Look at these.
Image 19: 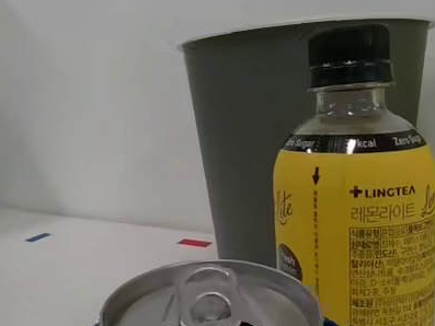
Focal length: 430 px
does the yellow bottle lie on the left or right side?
right
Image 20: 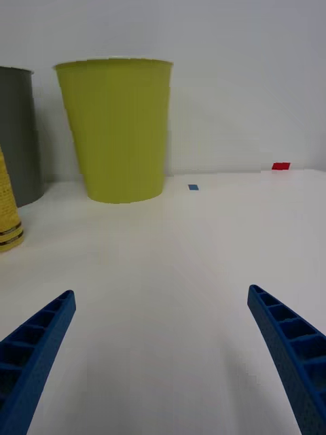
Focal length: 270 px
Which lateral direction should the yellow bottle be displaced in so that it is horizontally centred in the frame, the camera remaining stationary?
right
